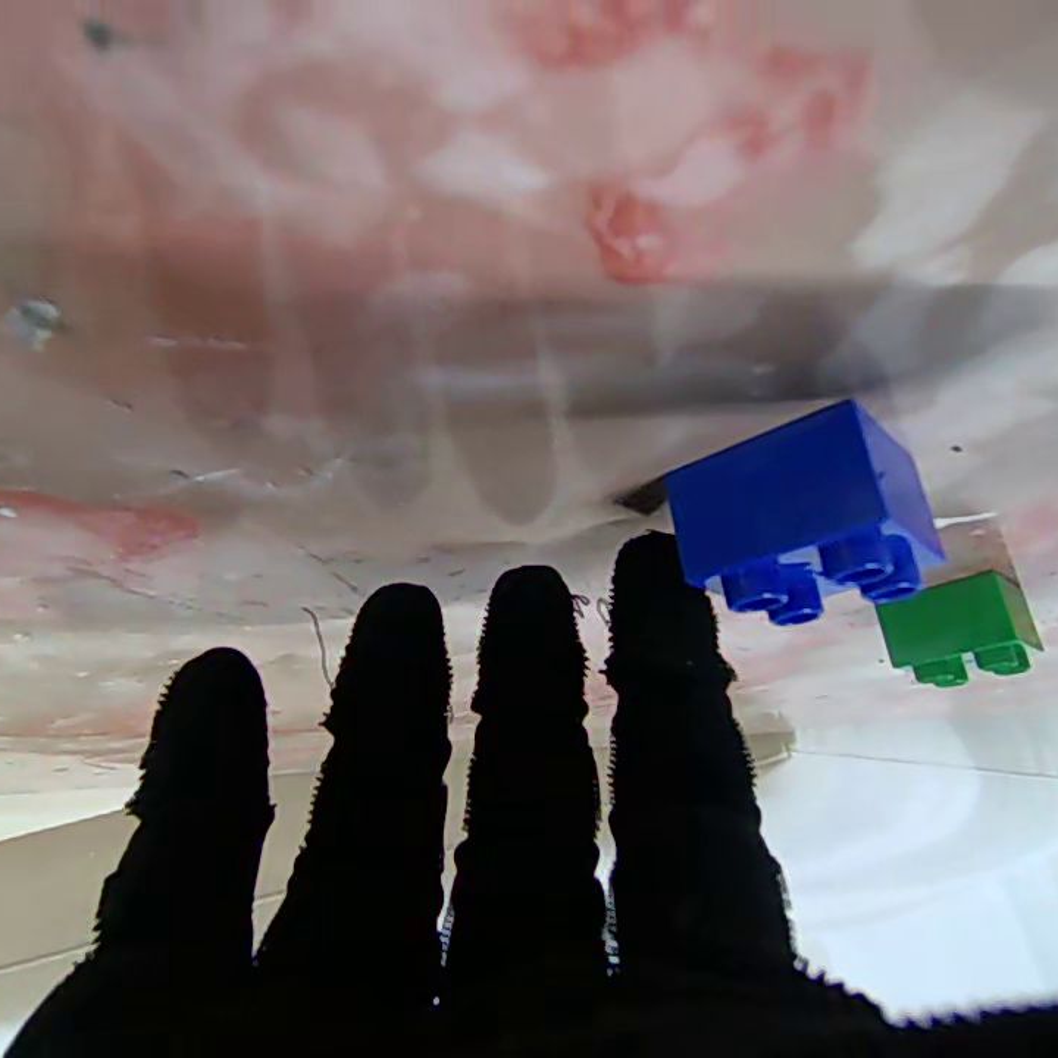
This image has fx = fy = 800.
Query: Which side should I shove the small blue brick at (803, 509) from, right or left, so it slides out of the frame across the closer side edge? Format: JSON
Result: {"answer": "left"}
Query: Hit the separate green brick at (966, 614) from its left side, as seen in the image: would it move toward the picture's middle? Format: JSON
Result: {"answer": "no"}
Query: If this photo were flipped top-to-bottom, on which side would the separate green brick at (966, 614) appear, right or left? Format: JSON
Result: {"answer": "right"}
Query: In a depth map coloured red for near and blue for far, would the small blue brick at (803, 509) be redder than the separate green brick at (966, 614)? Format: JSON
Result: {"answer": "yes"}
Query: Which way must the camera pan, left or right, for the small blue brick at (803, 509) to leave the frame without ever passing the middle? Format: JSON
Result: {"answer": "left"}
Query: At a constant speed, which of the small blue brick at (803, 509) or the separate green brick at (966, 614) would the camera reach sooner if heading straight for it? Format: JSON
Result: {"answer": "the small blue brick"}
